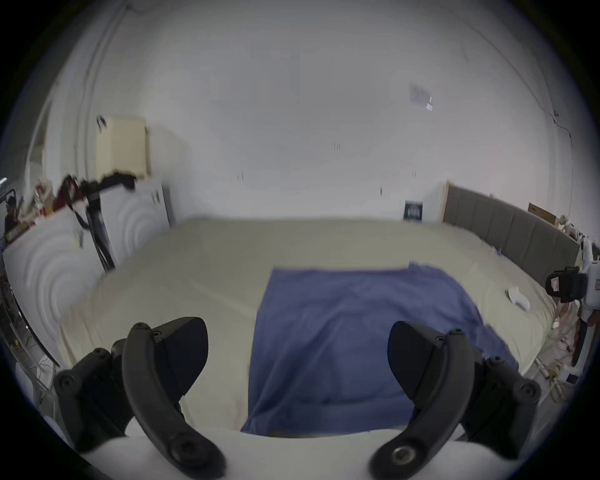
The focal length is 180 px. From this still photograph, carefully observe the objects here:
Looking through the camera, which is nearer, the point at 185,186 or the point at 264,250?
the point at 264,250

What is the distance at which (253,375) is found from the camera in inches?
9.70

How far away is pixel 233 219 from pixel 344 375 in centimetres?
114.1

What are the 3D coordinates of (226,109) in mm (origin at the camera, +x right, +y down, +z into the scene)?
(-486, -866, 893)

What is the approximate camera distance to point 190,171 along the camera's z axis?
1055 mm

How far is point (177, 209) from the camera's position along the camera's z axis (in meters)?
1.167

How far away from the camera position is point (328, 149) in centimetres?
102.3

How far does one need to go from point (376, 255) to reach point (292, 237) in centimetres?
37.0

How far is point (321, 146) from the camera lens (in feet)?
3.325

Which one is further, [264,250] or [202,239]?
[202,239]

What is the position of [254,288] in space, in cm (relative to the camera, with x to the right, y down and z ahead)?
(-12.9, 13.2, 47.0)

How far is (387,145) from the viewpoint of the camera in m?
0.996

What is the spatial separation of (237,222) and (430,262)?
100.7cm

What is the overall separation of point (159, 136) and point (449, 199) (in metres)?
2.285

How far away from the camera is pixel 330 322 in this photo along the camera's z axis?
364mm

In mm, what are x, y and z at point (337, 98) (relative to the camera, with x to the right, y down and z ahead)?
(237, -910, 876)

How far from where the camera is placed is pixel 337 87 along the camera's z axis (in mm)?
841

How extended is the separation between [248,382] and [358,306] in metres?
0.301

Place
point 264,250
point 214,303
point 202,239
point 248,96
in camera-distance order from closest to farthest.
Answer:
point 214,303, point 264,250, point 202,239, point 248,96

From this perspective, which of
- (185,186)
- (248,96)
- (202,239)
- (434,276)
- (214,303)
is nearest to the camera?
(214,303)

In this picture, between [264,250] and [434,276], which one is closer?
[434,276]

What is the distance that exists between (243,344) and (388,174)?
125.1cm

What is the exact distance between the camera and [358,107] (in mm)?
898
